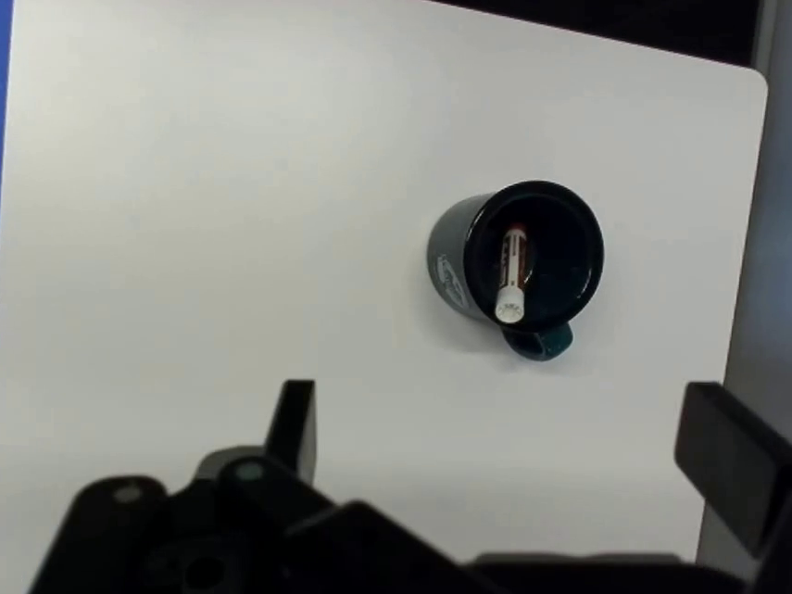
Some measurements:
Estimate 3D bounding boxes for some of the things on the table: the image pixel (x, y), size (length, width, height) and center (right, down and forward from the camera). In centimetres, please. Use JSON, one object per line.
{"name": "dark teal mug", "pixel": [566, 255], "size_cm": [11.1, 10.8, 9.2], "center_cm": [7.7, -2.5, 51.0]}

